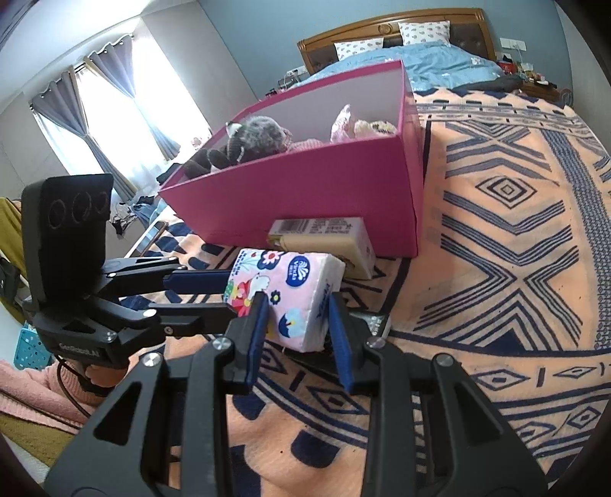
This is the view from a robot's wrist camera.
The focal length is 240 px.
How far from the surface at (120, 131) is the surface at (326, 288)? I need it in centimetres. 273.9
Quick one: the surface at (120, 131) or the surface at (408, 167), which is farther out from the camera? surface at (120, 131)
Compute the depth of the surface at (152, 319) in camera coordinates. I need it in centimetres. 9.8
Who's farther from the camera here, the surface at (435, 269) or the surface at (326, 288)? surface at (435, 269)
